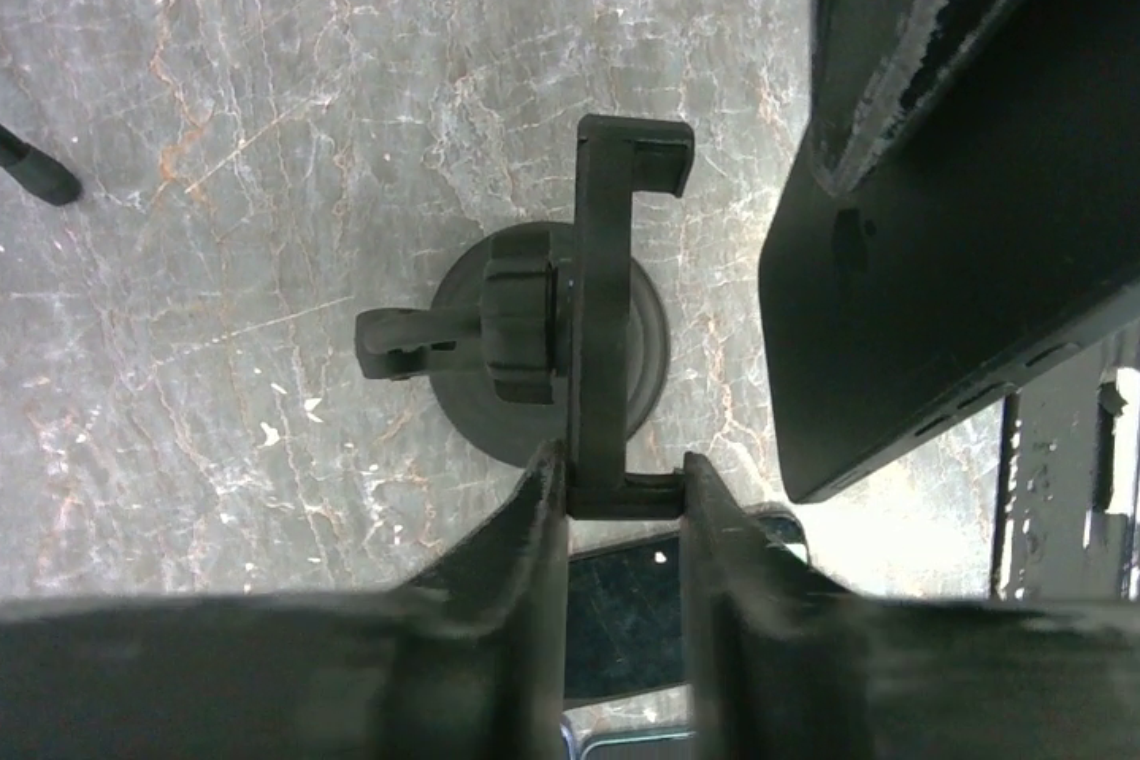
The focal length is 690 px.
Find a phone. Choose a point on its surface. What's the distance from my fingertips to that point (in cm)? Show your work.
Where the fingertips would meet: at (637, 467), depth ≈ 14.9 cm
Phone: at (623, 602), depth ≈ 32.3 cm
Forward = object depth - fingertip depth = 32.3 - 14.9 = 17.4 cm
Right of the fingertips ≈ -0.9 cm
Down from the fingertips ≈ 8.5 cm
Straight-line distance = sqrt(forward^2 + right^2 + down^2) = sqrt(17.4^2 + (-0.9)^2 + 8.5^2) = 19.4 cm
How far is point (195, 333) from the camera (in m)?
0.325
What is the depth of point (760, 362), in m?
0.326
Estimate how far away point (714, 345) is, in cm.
32.6
